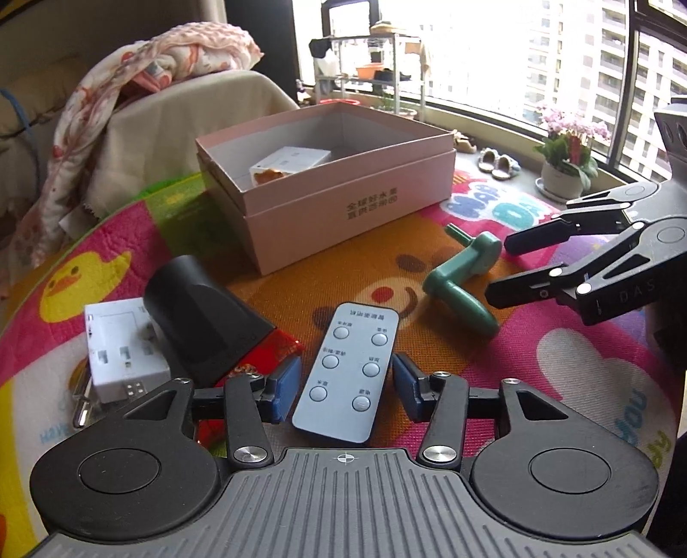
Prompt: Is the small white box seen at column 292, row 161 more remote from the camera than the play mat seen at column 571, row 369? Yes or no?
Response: yes

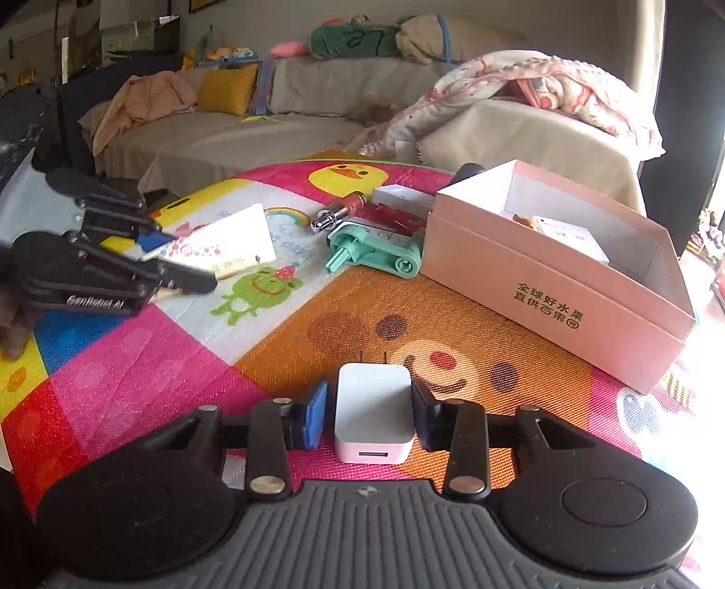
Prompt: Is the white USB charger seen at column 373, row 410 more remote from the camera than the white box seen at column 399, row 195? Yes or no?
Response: no

